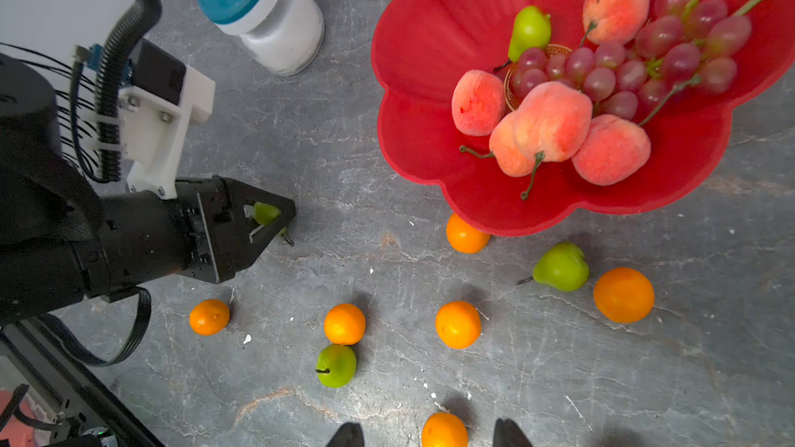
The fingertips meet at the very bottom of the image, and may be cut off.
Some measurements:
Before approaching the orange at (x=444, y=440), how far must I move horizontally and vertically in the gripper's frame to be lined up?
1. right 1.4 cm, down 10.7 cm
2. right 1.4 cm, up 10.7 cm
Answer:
1
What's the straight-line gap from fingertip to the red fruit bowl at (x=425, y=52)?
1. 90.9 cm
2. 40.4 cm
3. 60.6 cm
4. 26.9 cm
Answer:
4
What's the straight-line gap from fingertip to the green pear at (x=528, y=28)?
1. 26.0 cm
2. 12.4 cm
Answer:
1
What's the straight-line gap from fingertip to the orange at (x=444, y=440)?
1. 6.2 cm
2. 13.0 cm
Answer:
2
